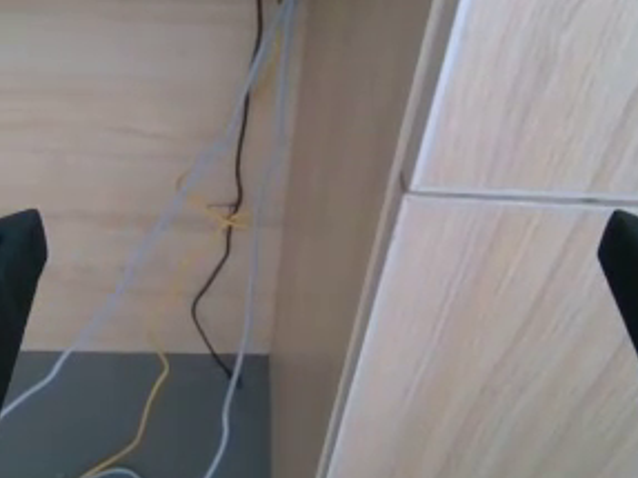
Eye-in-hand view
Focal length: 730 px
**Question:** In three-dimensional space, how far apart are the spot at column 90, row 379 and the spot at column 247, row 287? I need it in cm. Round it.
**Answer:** The distance is about 31 cm.

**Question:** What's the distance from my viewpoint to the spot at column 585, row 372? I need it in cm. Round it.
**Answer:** The camera is 46 cm from the spot at column 585, row 372.

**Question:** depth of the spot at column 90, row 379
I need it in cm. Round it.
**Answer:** It's about 120 cm away.

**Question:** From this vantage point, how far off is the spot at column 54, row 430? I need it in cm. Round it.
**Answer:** 114 cm.

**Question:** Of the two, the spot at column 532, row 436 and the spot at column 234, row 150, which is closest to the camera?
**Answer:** The spot at column 532, row 436 is closest.

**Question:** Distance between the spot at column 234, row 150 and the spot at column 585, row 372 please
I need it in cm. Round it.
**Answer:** Somewhere around 60 cm.

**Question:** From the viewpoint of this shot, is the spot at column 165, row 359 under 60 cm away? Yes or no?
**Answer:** no

